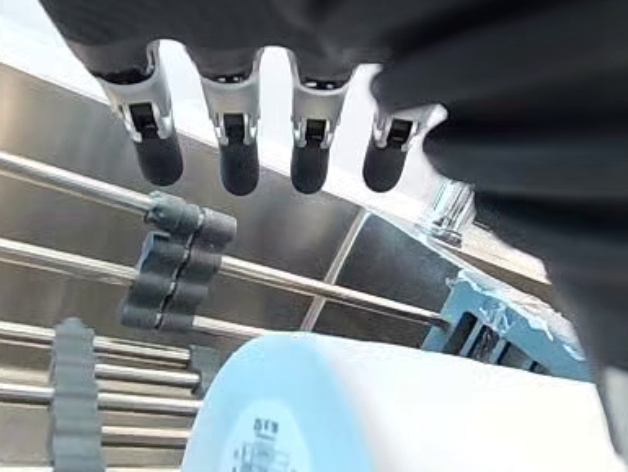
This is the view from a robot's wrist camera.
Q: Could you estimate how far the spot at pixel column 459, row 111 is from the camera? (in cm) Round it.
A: The camera is 7 centimetres from the spot at pixel column 459, row 111.
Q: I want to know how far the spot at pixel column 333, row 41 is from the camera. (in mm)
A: It's roughly 71 millimetres from the lens.
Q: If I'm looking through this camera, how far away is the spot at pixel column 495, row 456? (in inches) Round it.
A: The spot at pixel column 495, row 456 sits about 3 inches away.
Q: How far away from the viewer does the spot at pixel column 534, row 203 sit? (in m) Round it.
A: Looks like 0.07 metres.
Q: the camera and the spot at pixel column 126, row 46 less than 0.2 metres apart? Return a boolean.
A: True
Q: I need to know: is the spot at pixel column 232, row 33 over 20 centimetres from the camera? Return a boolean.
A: False
